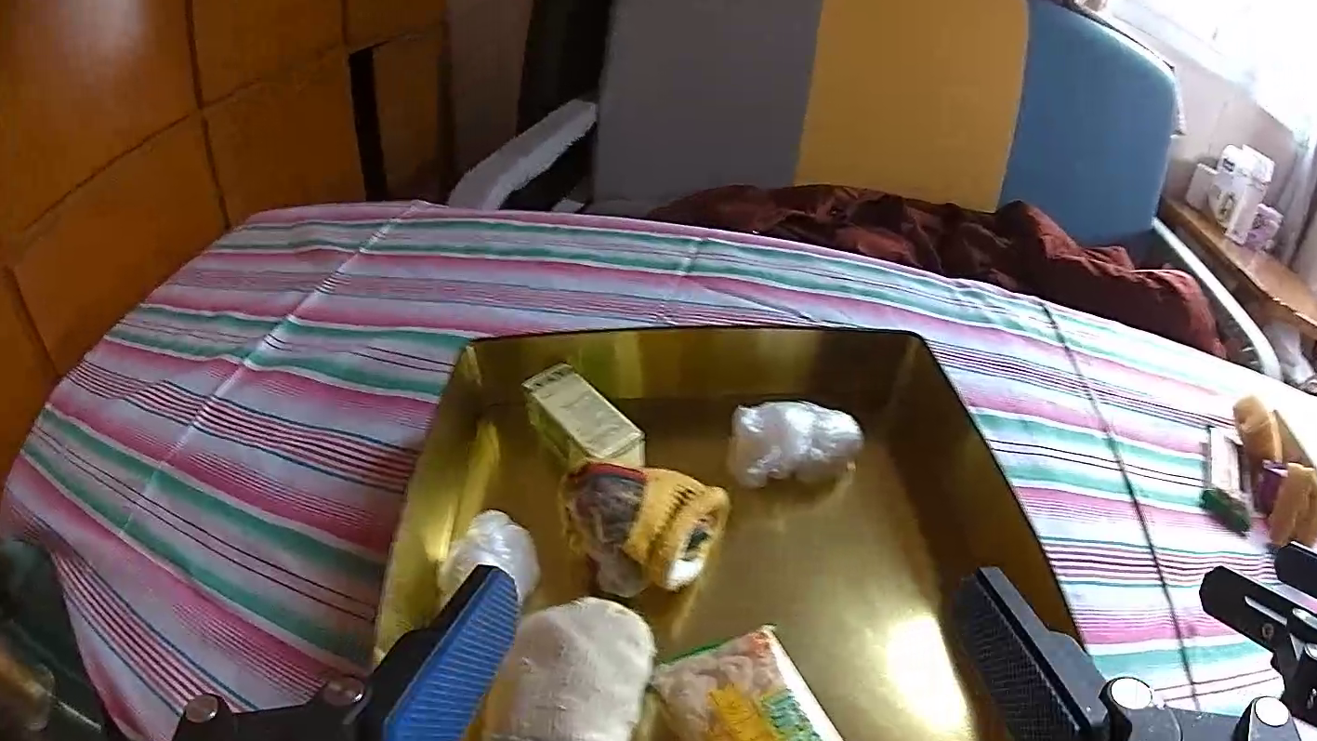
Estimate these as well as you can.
(1) Would shifting the white wad a little to the left in the picture bring it closer to the cream cloth roll there?
Solution: yes
(2) Is the cream cloth roll's center x pixel coordinate greater than the white wad's?
Solution: no
